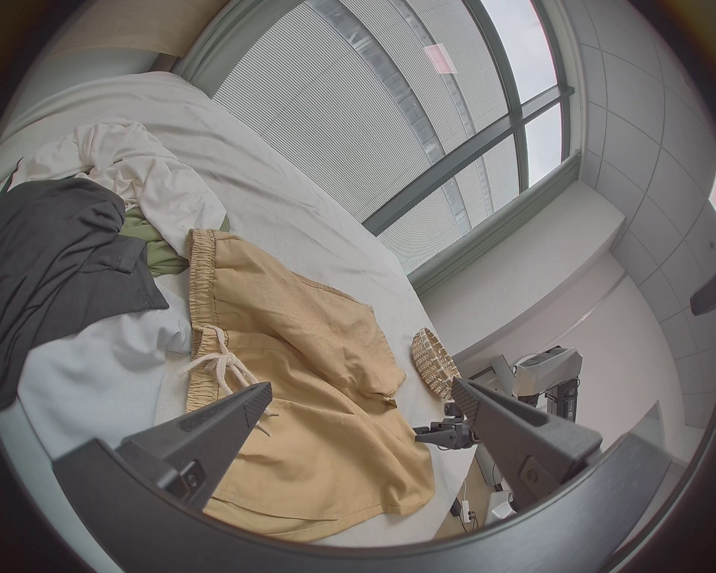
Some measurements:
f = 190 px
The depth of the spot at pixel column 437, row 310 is 1979 mm.
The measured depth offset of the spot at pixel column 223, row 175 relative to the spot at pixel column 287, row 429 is 159 mm.
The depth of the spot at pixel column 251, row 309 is 194 mm.
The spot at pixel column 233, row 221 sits 309 mm from the camera.
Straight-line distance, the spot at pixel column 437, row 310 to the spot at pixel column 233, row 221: 2033 mm.
